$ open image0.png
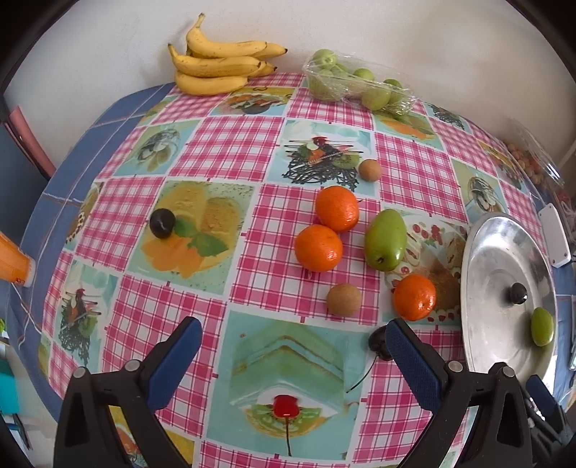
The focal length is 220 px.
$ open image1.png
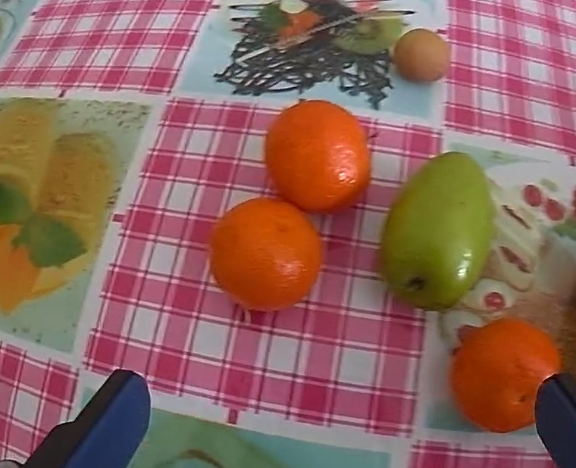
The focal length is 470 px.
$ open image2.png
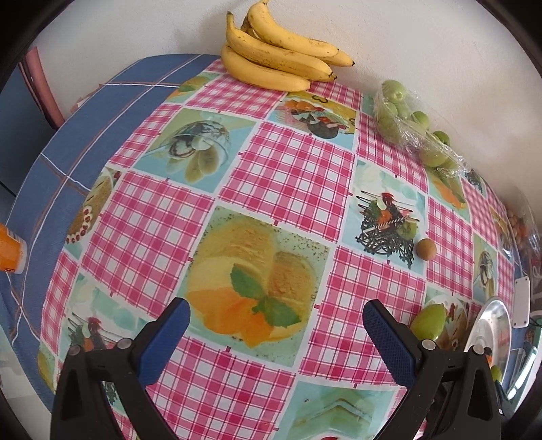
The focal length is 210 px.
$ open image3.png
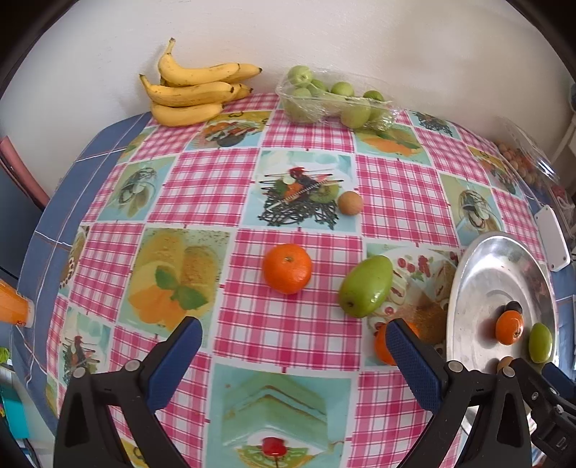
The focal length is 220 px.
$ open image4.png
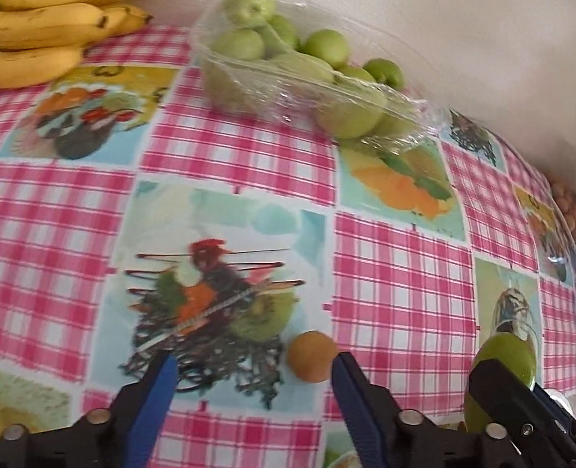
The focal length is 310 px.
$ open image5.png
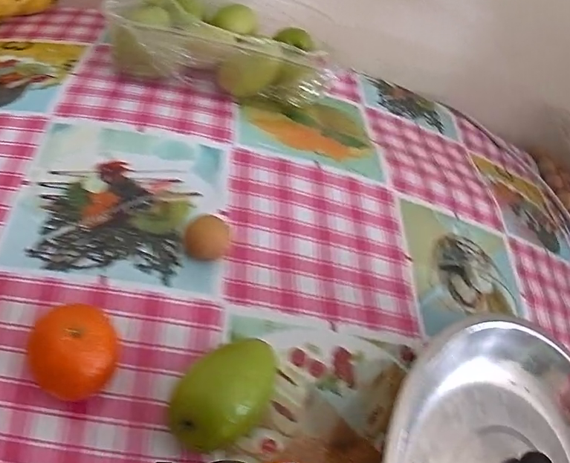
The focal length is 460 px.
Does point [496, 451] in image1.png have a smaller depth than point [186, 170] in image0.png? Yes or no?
yes
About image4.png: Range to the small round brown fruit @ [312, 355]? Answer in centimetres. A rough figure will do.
about 13 cm
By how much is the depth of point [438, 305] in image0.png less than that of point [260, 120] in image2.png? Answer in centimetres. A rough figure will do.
6 cm
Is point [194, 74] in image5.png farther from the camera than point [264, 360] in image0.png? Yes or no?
yes
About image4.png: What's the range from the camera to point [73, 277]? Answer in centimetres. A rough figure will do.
about 13 cm
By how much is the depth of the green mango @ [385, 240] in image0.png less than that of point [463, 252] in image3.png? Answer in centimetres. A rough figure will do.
4 cm
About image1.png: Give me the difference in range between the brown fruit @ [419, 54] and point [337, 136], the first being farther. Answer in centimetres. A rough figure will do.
about 3 cm
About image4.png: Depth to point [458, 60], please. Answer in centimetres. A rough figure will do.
about 27 cm
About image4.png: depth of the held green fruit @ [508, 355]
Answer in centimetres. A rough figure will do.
about 10 cm
